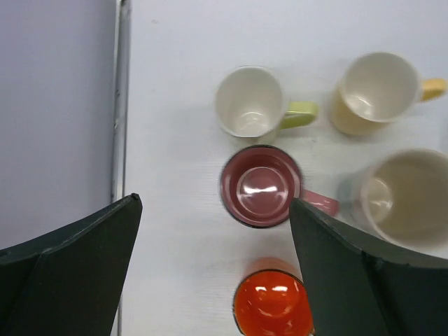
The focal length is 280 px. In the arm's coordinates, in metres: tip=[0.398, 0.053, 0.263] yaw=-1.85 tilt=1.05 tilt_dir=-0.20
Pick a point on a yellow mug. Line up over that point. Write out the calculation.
Yellow mug: at (375, 90)
Where the gripper would land: (236, 209)
Offset right in the picture: about 0.171 m
Offset up in the picture: about 0.153 m
Picture right, in the arm's axes = (cos(yaw), sin(yaw)) = (cos(-1.85), sin(-1.85)) = (-0.276, -0.961)
Picture up, in the arm's axes = (-sin(yaw), cos(yaw)) = (0.961, -0.276)
Move = offset right * picture right + offset up * picture up = 0.171 * (-0.276, -0.961) + 0.153 * (0.961, -0.276) = (0.100, -0.207) m
Goal = tip + move = (0.398, 0.053) + (0.100, -0.207) = (0.498, -0.154) m
Distance to move = sqrt(0.100^2 + (-0.207)^2) = 0.230 m
Already lined up (within 0.02 m)? 0.230 >= 0.02, so no
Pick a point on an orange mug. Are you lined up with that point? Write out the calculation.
Orange mug: at (273, 307)
Where the gripper would land: (236, 209)
Offset right in the picture: about 0.040 m
Offset up in the picture: about -0.120 m
Picture right, in the arm's axes = (cos(yaw), sin(yaw)) = (cos(-1.85), sin(-1.85)) = (-0.276, -0.961)
Picture up, in the arm's axes = (-sin(yaw), cos(yaw)) = (0.961, -0.276)
Move = offset right * picture right + offset up * picture up = 0.040 * (-0.276, -0.961) + (-0.120) * (0.961, -0.276) = (-0.126, -0.005) m
Goal = tip + move = (0.398, 0.053) + (-0.126, -0.005) = (0.272, 0.048) m
Distance to move = sqrt((-0.126)^2 + (-0.005)^2) = 0.126 m
Lined up (within 0.02 m)? 0.126 >= 0.02, so no
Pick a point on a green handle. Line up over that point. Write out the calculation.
Green handle: at (301, 114)
Where the gripper would land: (236, 209)
Offset right in the picture: about 0.070 m
Offset up in the picture: about 0.104 m
Picture right, in the arm's axes = (cos(yaw), sin(yaw)) = (cos(-1.85), sin(-1.85)) = (-0.276, -0.961)
Picture up, in the arm's axes = (-sin(yaw), cos(yaw)) = (0.961, -0.276)
Move = offset right * picture right + offset up * picture up = 0.070 * (-0.276, -0.961) + 0.104 * (0.961, -0.276) = (0.081, -0.096) m
Goal = tip + move = (0.398, 0.053) + (0.081, -0.096) = (0.479, -0.043) m
Distance to move = sqrt(0.081^2 + (-0.096)^2) = 0.126 m
Already lined up (within 0.02 m)? 0.126 >= 0.02, so no
